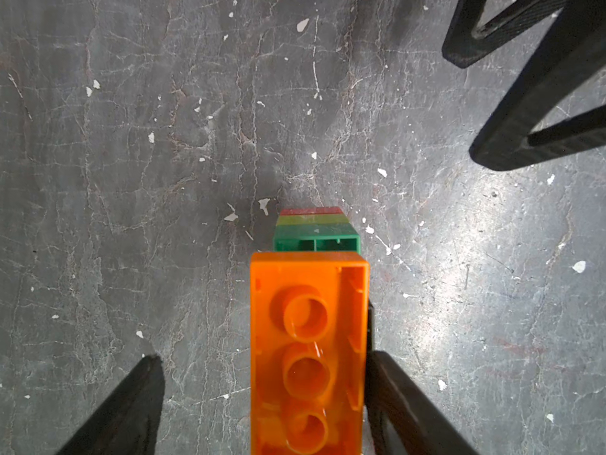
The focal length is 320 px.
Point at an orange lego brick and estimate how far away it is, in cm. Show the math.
Position in the image: (310, 289)
Opposite edges: (251, 372), (364, 371)
Apparent size = sqrt((364 - 251)**2 + (372 - 371)**2) = 113 px
True size ~ 3.1 cm
Distance from the camera = focal length * true size / apparent size = 320 * 3.1 / 113 = 8.8 cm
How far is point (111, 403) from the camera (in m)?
0.077
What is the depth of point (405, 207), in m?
0.211
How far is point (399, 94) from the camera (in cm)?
20.3
